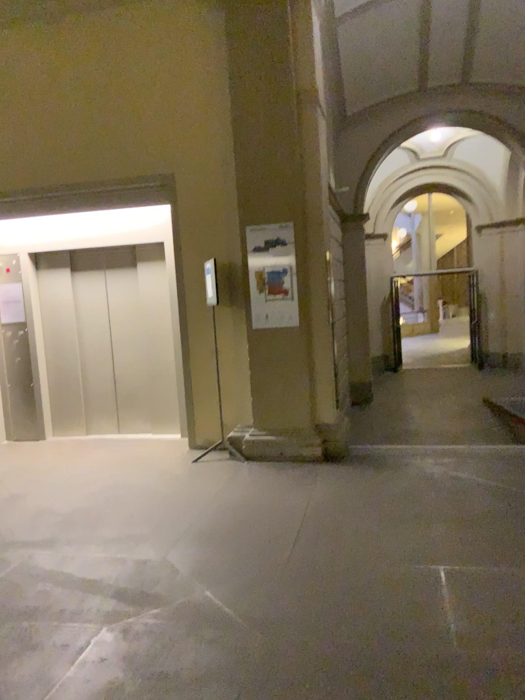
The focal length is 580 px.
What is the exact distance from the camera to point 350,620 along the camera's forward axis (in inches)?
98.8

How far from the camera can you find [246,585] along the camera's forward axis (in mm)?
2869

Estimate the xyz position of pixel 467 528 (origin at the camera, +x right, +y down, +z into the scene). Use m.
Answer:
(1.20, 1.08, 3.37)

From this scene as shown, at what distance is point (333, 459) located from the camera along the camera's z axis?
4898 mm

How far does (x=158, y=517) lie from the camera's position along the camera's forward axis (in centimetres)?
385

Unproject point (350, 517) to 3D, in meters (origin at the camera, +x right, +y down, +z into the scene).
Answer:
(0.56, 1.10, 3.65)

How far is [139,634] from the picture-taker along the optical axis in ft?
8.24

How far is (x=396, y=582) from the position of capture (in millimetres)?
2803

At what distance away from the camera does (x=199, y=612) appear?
265 cm

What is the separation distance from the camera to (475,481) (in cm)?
411

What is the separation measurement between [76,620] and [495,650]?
1.80 metres

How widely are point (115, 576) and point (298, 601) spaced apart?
39.7 inches

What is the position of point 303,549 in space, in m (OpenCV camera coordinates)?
(0.23, 1.15, 3.22)

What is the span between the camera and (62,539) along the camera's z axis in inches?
141
